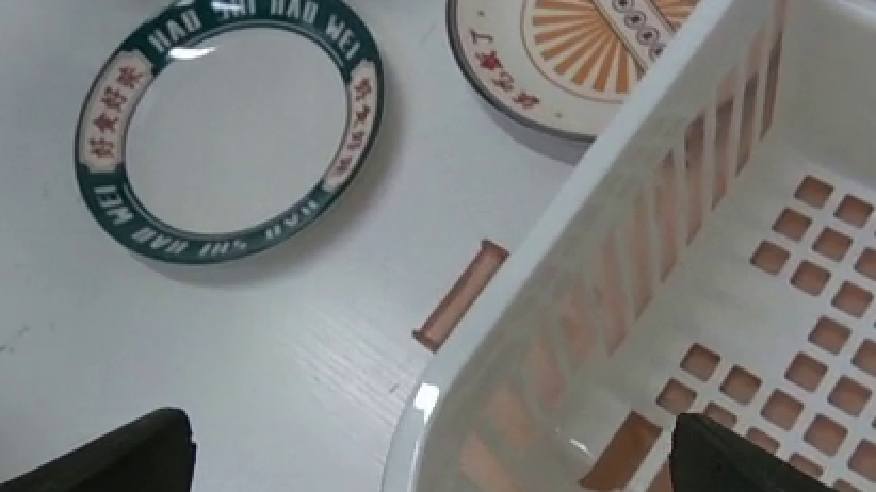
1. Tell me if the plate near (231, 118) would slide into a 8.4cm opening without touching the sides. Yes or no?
no
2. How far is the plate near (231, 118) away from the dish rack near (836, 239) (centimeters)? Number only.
35.5
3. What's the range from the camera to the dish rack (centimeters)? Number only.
41.6
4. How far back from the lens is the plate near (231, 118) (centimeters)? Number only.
51.7
